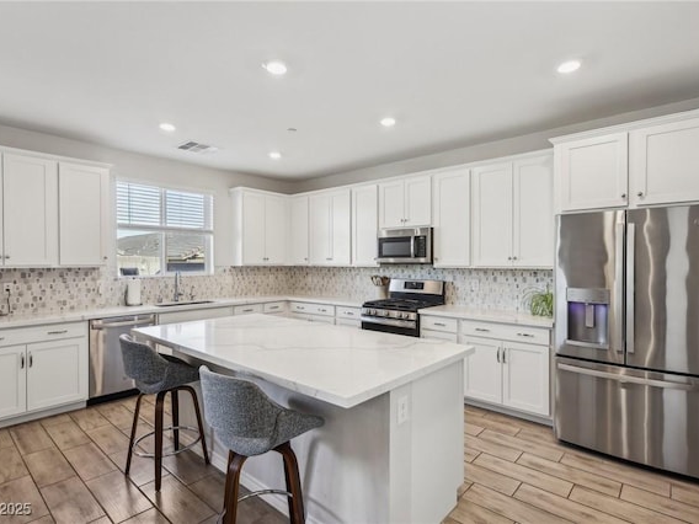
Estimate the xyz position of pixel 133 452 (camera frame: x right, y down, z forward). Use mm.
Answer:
(-1579, 1392, 2894)

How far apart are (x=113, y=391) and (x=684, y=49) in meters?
5.40

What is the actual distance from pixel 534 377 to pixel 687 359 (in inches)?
43.7

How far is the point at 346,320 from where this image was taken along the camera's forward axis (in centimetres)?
497

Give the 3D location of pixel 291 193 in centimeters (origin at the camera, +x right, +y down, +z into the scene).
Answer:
(-97, -113, 652)

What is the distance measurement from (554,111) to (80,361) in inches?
192

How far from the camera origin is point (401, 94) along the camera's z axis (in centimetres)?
299

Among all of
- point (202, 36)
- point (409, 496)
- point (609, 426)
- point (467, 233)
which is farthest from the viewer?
point (467, 233)

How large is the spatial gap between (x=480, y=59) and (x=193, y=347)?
2.50 m

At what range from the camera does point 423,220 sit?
4459 mm

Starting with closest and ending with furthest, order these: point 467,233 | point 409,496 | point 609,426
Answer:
point 409,496, point 609,426, point 467,233

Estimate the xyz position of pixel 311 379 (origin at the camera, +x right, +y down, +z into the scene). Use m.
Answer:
(-0.16, 0.50, 1.66)

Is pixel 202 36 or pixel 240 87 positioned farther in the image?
pixel 240 87

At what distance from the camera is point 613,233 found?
2.75m

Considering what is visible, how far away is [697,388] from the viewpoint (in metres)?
2.45

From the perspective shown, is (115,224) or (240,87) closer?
(240,87)

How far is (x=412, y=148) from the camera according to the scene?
448cm

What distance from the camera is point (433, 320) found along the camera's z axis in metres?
4.01

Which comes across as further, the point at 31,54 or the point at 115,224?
the point at 115,224

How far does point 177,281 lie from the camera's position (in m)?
5.03

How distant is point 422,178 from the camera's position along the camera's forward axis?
445 centimetres

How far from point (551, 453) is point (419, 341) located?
150 cm

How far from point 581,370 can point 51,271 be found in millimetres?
5001
